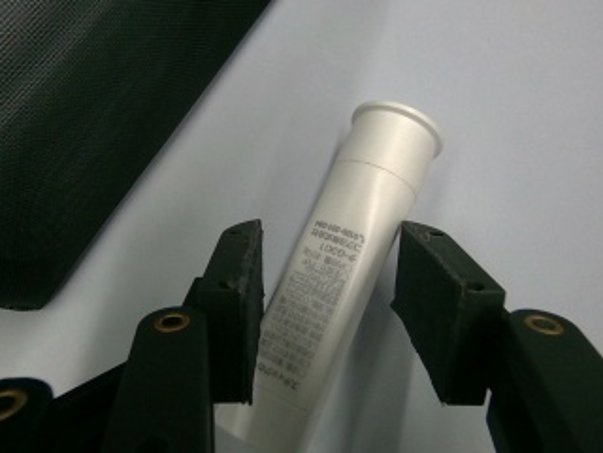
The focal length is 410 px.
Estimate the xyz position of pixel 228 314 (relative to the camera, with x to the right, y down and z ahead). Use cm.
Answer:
(-1.2, 1.5, 6.9)

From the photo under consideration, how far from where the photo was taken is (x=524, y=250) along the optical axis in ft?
0.392

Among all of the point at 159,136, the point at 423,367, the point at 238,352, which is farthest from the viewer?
the point at 159,136

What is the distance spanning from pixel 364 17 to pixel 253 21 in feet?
0.131

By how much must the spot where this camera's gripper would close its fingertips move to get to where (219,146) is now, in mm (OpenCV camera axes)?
(-35, -33, 20)

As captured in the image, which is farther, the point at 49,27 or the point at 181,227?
the point at 49,27

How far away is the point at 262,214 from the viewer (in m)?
0.125

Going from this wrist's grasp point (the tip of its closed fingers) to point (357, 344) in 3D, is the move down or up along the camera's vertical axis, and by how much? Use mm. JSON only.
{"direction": "down", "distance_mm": 26}

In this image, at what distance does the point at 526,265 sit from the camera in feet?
0.388

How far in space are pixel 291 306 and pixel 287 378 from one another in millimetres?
15

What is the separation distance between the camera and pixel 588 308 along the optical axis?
4.49 inches

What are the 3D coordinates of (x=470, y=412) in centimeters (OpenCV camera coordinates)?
(4.4, 4.8, 10.6)

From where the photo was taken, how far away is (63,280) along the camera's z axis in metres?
0.121

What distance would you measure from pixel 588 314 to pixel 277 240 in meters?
0.089

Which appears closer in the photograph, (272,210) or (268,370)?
(268,370)

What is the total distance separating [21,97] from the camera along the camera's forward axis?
0.140 metres

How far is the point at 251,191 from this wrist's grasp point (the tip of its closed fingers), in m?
0.033

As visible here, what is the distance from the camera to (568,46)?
14.0 centimetres

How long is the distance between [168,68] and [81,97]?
3.2cm

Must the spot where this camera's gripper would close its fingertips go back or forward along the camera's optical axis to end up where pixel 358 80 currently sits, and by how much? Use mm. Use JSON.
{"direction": "forward", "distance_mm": 26}

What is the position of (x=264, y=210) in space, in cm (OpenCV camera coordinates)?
(-1.1, -0.5, 12.6)

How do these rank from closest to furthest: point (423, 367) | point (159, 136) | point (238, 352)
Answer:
1. point (238, 352)
2. point (423, 367)
3. point (159, 136)

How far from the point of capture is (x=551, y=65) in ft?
0.453

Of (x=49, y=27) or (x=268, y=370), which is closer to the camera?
(x=268, y=370)

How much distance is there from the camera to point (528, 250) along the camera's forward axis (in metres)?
0.119

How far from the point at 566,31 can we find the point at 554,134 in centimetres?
4.2

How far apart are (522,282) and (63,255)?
13.1cm
